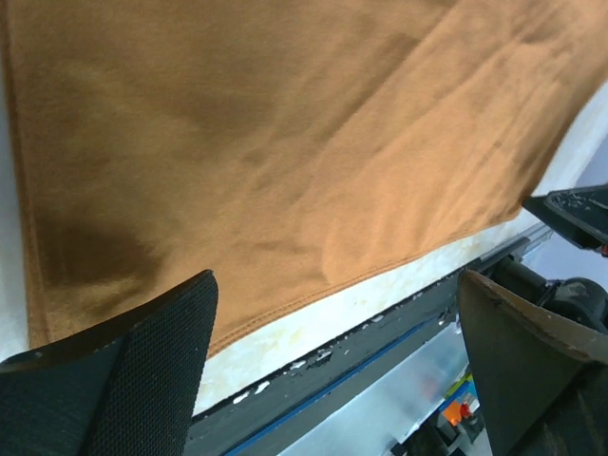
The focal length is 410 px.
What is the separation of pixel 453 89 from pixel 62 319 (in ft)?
0.707

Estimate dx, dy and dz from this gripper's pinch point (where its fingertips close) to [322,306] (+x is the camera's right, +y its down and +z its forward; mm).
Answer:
(0, 32, 120)

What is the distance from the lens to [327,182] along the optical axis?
0.197m

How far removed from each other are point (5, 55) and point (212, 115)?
0.055 m

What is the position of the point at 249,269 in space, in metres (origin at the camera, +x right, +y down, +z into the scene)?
(-0.025, 0.019, 0.194)

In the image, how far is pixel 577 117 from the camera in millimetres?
440

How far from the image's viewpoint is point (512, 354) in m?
0.097

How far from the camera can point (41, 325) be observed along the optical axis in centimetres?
13.8

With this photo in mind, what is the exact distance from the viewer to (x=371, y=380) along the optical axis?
42.9 centimetres

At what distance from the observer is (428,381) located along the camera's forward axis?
2.297 ft

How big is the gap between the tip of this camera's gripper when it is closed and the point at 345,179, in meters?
0.072

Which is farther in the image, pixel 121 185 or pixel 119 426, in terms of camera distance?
pixel 121 185

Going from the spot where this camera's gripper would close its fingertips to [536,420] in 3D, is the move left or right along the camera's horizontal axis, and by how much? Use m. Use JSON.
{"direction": "right", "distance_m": 0.039}

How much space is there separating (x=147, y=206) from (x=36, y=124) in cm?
4.1

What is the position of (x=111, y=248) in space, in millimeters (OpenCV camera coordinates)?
(-63, 7, 140)

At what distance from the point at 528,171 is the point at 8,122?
45.1 centimetres

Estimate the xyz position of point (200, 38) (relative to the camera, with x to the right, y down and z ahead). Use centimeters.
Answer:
(-2.9, -5.4, 12.0)

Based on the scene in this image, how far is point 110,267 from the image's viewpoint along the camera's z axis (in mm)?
143

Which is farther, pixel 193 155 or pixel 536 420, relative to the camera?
pixel 193 155

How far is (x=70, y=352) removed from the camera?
0.080 meters

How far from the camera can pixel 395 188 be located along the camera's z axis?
24.6cm

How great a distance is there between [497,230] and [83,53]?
0.469 metres

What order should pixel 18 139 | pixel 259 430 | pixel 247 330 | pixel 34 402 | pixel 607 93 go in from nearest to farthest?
1. pixel 34 402
2. pixel 18 139
3. pixel 247 330
4. pixel 259 430
5. pixel 607 93

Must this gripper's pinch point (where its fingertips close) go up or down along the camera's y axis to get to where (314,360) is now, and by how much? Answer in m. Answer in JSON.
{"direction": "down", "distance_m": 0.081}

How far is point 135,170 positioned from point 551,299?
508 mm

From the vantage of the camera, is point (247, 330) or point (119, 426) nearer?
point (119, 426)

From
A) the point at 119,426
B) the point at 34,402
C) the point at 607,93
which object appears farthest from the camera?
the point at 607,93
